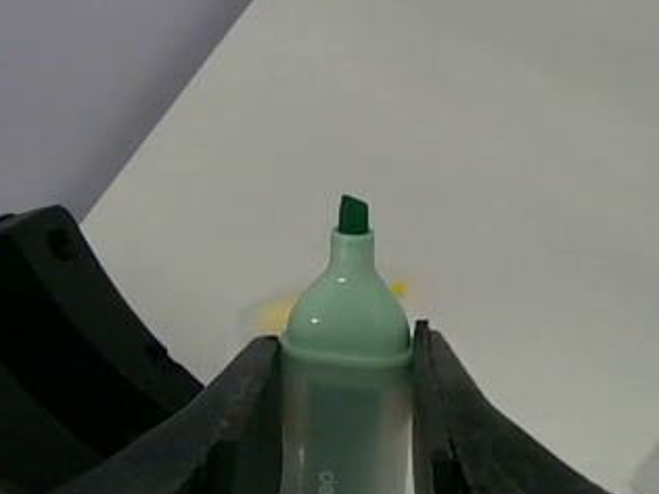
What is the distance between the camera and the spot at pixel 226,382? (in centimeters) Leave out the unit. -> 12.0
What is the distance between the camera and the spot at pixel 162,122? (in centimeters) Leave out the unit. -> 58.7
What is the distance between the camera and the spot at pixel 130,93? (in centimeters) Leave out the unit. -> 59.3
